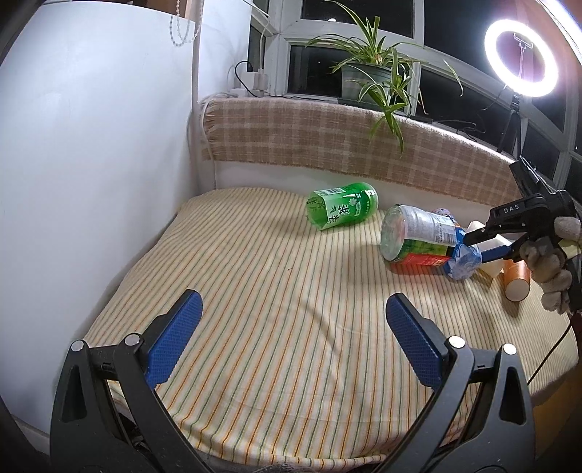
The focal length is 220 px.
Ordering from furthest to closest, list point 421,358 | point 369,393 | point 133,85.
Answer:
1. point 133,85
2. point 369,393
3. point 421,358

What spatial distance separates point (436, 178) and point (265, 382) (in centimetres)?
47.3

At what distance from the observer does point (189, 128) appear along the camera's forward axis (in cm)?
41.1

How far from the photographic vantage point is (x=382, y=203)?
0.46 m

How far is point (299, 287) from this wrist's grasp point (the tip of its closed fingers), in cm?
13.4

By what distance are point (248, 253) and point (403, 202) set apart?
0.35 m

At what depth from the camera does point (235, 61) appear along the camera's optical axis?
49.3 cm

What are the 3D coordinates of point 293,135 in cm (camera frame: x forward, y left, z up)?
(40.6, -0.3, 18.7)

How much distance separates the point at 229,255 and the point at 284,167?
0.24 metres

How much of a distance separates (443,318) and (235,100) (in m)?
0.51

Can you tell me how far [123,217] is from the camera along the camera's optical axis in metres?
0.28

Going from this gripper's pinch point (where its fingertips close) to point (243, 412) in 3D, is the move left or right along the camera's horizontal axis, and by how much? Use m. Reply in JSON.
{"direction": "left", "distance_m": 0.039}

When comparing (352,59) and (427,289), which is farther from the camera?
(352,59)

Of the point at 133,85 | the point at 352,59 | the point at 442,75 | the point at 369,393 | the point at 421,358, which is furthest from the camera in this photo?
the point at 442,75

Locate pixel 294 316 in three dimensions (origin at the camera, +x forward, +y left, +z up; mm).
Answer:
(228, -3, -89)

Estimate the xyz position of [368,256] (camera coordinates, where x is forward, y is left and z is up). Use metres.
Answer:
(0.318, -0.114, -0.036)

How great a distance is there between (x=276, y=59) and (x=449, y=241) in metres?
1.09

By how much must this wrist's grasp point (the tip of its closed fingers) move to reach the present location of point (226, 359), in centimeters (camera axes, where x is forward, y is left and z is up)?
(4.8, 6.0, -8.4)

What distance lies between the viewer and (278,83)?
95.0cm

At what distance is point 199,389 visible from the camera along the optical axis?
14.8 cm

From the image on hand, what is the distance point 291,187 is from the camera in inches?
18.67

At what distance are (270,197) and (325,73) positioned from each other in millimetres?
934

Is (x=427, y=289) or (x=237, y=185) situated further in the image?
(x=237, y=185)

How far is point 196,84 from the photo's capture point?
0.37 metres

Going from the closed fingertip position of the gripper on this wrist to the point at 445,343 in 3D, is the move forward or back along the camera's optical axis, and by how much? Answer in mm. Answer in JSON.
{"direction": "back", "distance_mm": 69}

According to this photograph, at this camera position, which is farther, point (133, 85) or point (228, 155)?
point (228, 155)

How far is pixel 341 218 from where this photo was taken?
35.0 centimetres
